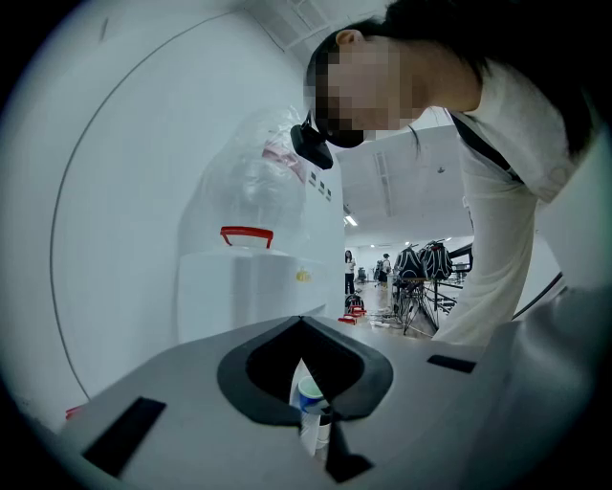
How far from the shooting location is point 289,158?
0.35 meters

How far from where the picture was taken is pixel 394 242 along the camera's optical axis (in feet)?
16.84

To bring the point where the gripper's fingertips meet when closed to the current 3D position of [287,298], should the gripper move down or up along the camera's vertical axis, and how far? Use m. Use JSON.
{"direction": "down", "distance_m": 0.033}

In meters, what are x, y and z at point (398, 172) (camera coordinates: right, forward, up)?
(2.366, 3.026, 1.797)

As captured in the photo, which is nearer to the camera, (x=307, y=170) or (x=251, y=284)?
(x=251, y=284)

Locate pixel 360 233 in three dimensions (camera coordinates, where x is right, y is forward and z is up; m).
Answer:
(2.156, 5.326, 0.430)

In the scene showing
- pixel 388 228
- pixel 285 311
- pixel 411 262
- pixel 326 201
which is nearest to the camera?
pixel 285 311

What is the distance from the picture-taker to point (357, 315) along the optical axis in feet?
3.60

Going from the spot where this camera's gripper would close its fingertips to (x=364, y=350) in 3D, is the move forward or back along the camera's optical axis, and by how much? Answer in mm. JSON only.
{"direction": "back", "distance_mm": 53}

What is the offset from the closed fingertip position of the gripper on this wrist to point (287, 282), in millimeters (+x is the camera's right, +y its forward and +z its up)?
(-35, 116, -9)

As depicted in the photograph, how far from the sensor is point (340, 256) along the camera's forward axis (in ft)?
4.37

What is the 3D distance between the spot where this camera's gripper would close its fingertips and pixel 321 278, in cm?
22.6

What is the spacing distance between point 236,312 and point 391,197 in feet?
16.42

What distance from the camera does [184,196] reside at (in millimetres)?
318

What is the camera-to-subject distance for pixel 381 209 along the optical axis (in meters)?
4.61

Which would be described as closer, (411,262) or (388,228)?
(411,262)

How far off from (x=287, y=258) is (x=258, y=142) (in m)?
0.32

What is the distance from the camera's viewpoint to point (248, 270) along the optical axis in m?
0.17

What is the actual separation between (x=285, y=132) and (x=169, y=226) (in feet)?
1.33

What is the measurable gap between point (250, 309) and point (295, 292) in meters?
0.09

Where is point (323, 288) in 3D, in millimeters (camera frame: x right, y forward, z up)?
(48, 339, -108)

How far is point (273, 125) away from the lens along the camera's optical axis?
34.3 cm

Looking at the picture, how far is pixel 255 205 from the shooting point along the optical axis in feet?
0.97

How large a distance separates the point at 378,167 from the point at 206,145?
3.71m

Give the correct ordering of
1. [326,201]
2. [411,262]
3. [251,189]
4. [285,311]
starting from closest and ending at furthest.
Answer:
1. [285,311]
2. [251,189]
3. [326,201]
4. [411,262]

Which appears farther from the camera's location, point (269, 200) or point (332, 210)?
point (332, 210)

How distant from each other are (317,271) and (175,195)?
1.387 feet
